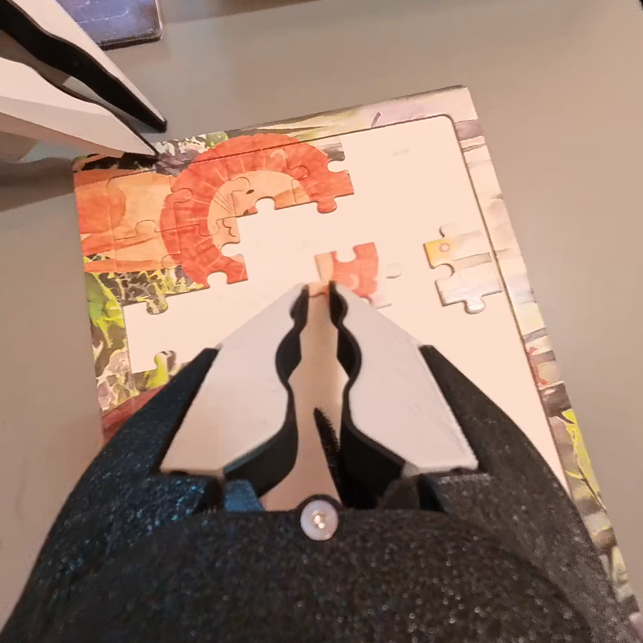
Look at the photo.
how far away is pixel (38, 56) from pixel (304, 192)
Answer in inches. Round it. 5 inches
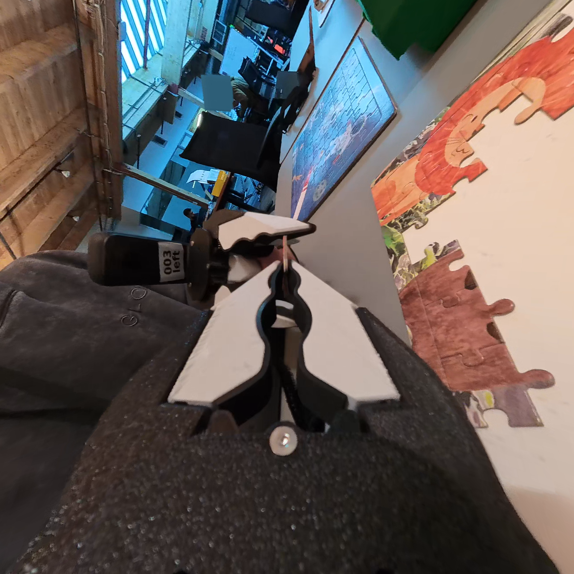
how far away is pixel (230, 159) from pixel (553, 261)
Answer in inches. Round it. 49 inches
